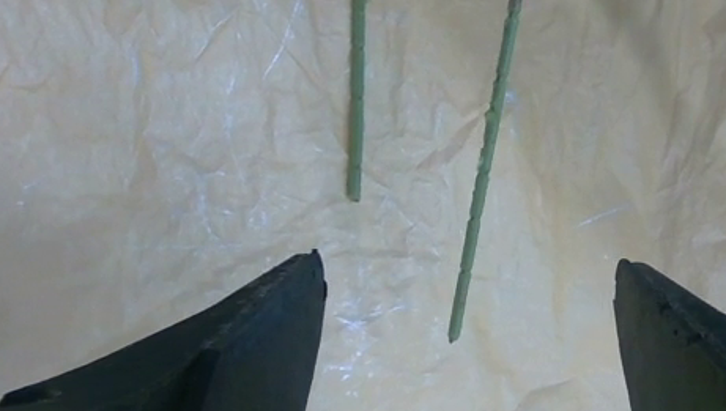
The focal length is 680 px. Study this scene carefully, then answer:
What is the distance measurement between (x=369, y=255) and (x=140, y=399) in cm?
23.0

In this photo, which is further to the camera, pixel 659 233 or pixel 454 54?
pixel 659 233

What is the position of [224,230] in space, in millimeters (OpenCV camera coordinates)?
(-53, 10, 282)

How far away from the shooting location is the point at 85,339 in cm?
26.0

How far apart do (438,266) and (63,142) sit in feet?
0.526

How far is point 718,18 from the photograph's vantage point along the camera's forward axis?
0.369 meters

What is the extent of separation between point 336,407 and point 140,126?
0.138 metres

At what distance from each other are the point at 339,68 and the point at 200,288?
0.108 metres

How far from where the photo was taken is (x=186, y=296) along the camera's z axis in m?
0.275

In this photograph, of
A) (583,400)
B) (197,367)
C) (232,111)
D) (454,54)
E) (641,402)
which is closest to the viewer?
(197,367)

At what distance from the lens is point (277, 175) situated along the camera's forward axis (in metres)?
0.291

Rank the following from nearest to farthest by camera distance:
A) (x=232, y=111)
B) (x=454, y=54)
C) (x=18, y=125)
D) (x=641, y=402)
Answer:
1. (x=641, y=402)
2. (x=18, y=125)
3. (x=232, y=111)
4. (x=454, y=54)

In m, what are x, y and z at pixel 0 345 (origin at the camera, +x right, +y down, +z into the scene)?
(-0.118, 0.046, 0.249)

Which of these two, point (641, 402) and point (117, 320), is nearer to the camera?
point (641, 402)

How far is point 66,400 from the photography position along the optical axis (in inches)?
3.02

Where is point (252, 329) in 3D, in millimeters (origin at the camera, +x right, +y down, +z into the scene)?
(-16, 19, 108)

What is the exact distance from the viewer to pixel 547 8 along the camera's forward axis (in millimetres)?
346

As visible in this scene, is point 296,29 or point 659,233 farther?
point 659,233

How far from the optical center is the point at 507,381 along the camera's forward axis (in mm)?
332

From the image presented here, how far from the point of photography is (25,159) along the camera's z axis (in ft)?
0.836

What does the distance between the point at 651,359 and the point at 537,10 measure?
0.876 ft

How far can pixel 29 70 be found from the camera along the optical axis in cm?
25.4

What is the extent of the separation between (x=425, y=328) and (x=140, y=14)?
176mm
